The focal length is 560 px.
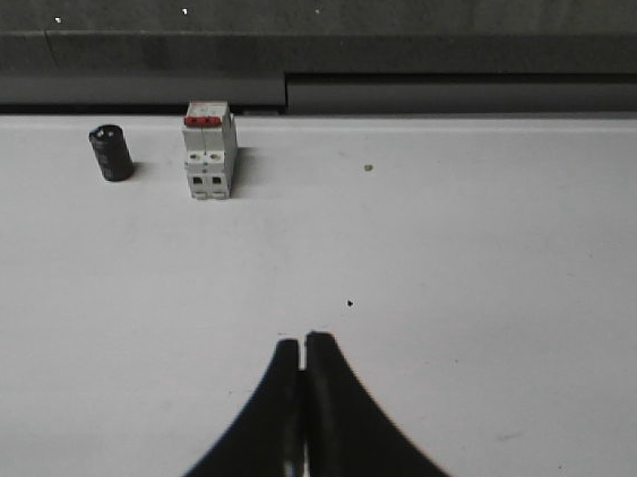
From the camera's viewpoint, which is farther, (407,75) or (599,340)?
(407,75)

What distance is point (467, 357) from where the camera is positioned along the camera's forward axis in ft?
1.274

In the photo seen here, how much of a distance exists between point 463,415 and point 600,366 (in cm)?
10.3

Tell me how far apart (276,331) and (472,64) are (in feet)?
1.067

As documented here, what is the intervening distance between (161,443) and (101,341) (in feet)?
0.312

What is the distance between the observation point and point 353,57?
1.764 feet

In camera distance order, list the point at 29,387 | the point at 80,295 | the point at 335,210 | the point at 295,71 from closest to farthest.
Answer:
the point at 29,387
the point at 80,295
the point at 335,210
the point at 295,71

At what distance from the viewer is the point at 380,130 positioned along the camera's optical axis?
1.910 ft

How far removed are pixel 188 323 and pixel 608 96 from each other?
48.1cm

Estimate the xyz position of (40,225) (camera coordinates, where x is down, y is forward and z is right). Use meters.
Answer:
(-0.011, 0.484, -0.244)

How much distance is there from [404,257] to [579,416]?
16.5 cm

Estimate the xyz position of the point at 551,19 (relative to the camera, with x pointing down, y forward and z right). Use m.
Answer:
(-0.208, 0.537, 0.221)

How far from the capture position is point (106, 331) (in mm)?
404

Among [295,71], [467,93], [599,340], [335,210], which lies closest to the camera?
[599,340]

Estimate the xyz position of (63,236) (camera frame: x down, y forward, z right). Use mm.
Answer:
(-1, 474, -218)

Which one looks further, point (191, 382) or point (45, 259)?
point (45, 259)

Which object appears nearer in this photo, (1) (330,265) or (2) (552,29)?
(1) (330,265)

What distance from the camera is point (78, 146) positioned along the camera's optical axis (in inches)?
22.25

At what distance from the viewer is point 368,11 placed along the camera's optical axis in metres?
0.555

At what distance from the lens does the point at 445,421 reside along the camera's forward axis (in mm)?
356

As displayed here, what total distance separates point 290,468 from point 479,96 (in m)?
0.575

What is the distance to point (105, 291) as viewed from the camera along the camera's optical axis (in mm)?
432

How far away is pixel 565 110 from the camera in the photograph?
60.0cm
